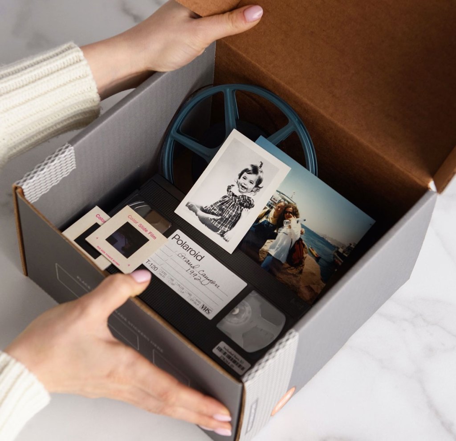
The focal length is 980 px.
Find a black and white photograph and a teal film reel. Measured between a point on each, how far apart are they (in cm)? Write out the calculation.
Black and white photograph: at (232, 190), depth ≈ 91.8 cm
Teal film reel: at (230, 125), depth ≈ 94.1 cm
Difference across the image ≈ 6.3 cm
Depth difference = 94.1 − 91.8 = 2.3 cm
Straight-line distance = √(difference across the image² + depth difference²) = √(6.3² + 2.3²) = 6.7 cm
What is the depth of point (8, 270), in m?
0.93
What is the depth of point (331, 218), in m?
0.91
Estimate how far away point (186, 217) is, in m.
0.91
